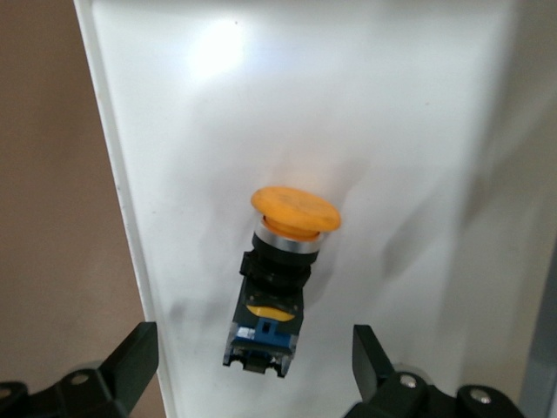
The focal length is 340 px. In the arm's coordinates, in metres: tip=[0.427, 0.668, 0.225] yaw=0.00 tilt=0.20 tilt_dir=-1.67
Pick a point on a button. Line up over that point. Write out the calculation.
Button: pixel (278, 271)
Where the gripper would land: (258, 333)
Offset right in the image: about 0.010 m
Offset up in the image: about 0.036 m
Image right, in the arm's axes = (cos(yaw), sin(yaw)) = (cos(0.00), sin(0.00)) = (1.000, 0.000)
Image up, in the arm's axes = (-sin(yaw), cos(yaw)) = (0.000, 1.000)
Move = offset right * image right + offset up * image up = 0.010 * (1.000, 0.000) + 0.036 * (0.000, 1.000) = (0.010, 0.036) m
New position = tip + move = (0.427, 0.668) + (0.010, 0.036) = (0.437, 0.704) m
Length of the move = sqrt(0.010^2 + 0.036^2) = 0.037 m
Lined up before the move (within 0.02 m)? 0.037 >= 0.02, so no
